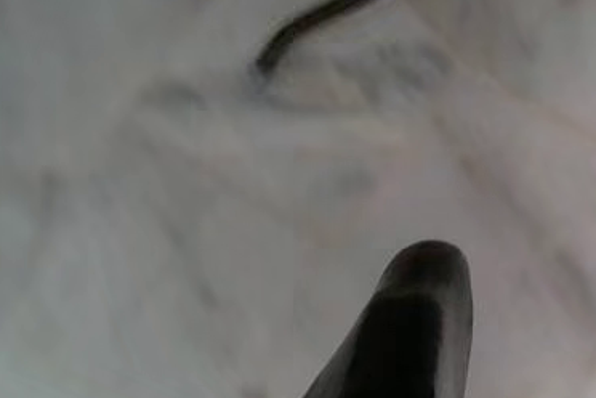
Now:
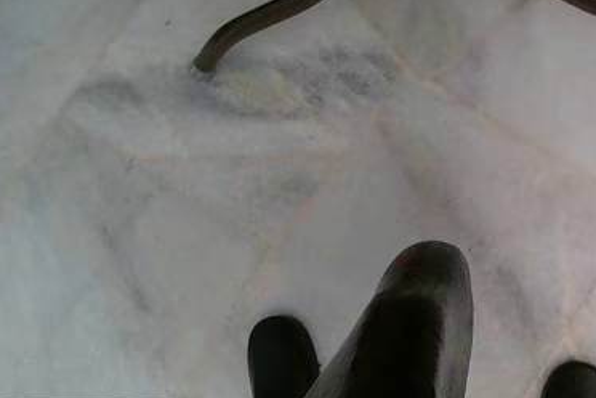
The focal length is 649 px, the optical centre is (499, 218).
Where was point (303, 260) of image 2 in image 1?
[364, 250]
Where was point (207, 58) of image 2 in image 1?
[267, 59]
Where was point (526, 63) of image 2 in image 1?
[577, 51]
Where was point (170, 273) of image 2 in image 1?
[235, 266]
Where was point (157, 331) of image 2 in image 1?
[223, 323]
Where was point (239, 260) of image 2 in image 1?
[301, 252]
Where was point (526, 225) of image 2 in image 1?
[583, 209]
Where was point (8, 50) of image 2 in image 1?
[76, 59]
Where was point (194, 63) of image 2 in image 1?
[255, 64]
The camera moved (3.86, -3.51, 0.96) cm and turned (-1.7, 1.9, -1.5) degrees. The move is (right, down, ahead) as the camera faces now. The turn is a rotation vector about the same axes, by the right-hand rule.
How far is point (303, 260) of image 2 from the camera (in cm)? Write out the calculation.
In image 1: (364, 250)
Lens distortion: small
Corrected for the turn = (364, 250) rotated by (1.7, -1.9, 1.5) degrees = (341, 227)
Parallax in x = 341 - 303 = 38 px
Pixels from centre = 341 - 499 = -158 px
Depth = (focal length · move right - pixels from centre · move ahead) / parallax = (649 · 3.86 - (-158) · 0.96) / 38 = (2505.14 - (-151.68)) / 38 = 2656.82 / 38 = 69.9 cm
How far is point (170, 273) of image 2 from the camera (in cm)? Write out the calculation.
In image 1: (235, 266)
Lens distortion: small
Corrected for the turn = (235, 266) rotated by (1.7, -1.9, 1.5) degrees = (209, 240)
Parallax in x = 209 - 170 = 39 px
Pixels from centre = 209 - 499 = -290 px
Depth = (focal length · move right - pixels from centre · move ahead) / parallax = (649 · 3.86 - (-290) · 0.96) / 39 = (2505.14 - (-278.4)) / 39 = 2783.54 / 39 = 71.4 cm
